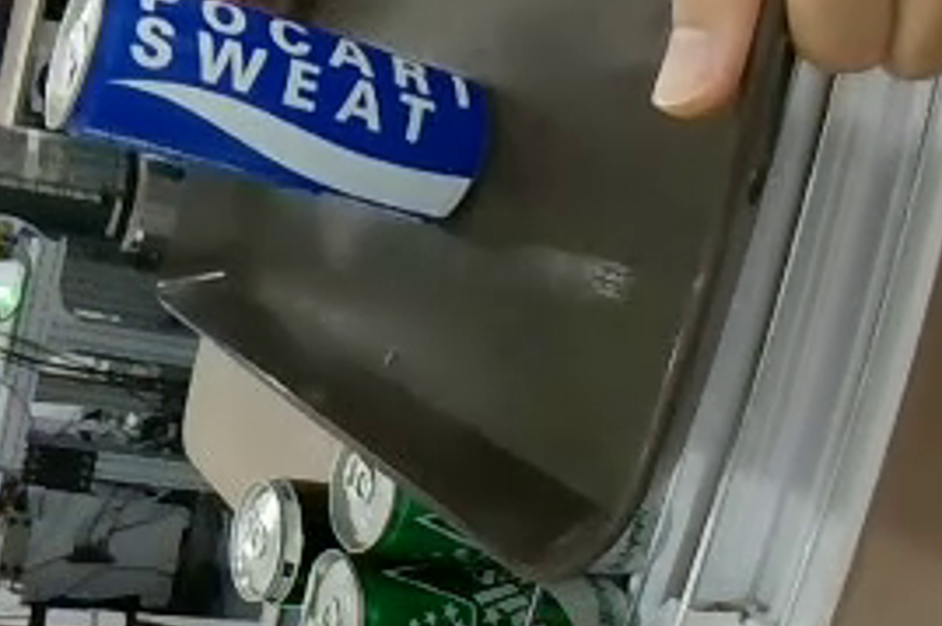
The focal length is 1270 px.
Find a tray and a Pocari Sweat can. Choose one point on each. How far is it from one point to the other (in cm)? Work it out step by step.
Tray: pixel (509, 354), depth ~ 40.0 cm
Pocari Sweat can: pixel (173, 75), depth ~ 36.9 cm
Gap across the image ~ 13.3 cm
Depth gap = 40.0 - 36.9 = 3.1 cm
Distance = sqrt(gap across the image**2 + depth gap**2) = sqrt(13.3**2 + 3.1**2) = 13.7 cm
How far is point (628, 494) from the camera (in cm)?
31.6
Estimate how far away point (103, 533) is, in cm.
365.6
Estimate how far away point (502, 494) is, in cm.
37.7
